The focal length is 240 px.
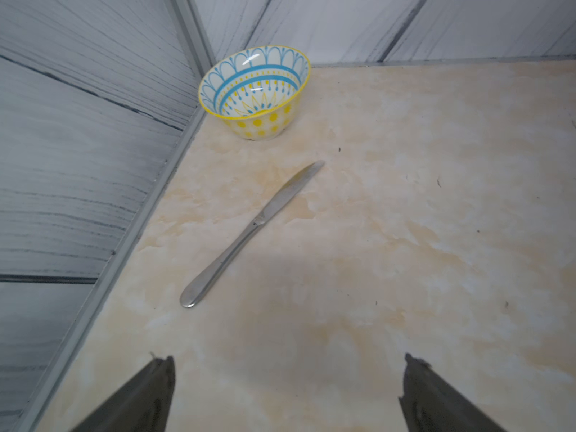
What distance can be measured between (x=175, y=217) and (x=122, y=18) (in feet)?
0.772

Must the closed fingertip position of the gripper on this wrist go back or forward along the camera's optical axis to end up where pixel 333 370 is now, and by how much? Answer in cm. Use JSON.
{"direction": "forward", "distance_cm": 7.0}

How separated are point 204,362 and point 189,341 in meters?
0.020

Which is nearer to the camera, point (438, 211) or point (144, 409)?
point (144, 409)

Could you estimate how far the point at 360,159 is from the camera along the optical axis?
25.5cm

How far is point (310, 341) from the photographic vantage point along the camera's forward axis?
174mm

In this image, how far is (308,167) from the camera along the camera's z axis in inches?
10.12

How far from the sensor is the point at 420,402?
0.076 m

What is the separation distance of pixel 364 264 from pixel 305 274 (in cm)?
4.9

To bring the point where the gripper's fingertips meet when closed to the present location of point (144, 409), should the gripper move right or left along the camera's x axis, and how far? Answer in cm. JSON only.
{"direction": "left", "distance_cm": 4.0}

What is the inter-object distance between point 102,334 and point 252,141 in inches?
9.17

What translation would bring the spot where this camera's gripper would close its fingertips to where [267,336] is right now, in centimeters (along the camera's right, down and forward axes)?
(-1.2, 3.0, 8.6)

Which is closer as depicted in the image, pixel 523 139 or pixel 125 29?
pixel 523 139

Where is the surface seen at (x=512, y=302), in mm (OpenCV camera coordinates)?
(156, 56, 173)

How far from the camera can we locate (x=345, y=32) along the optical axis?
316 mm

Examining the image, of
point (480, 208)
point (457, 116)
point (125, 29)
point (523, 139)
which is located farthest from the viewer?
point (125, 29)

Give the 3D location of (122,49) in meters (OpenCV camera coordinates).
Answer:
(-0.198, -0.185, 0.290)

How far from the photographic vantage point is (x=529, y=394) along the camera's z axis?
0.478ft

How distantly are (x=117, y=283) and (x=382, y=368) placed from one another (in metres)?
0.236

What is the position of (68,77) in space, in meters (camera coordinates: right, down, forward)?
(-0.222, -0.131, 0.242)

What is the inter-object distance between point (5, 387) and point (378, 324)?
12.43 inches

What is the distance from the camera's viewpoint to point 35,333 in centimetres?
20.8

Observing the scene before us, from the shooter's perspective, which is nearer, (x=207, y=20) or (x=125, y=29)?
(x=125, y=29)

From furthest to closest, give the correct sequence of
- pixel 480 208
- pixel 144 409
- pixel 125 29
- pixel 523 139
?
pixel 125 29, pixel 523 139, pixel 480 208, pixel 144 409

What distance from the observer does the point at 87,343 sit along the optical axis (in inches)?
7.71

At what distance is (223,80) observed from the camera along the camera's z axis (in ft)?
1.005

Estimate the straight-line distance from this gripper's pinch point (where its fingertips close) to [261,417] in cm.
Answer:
9.3
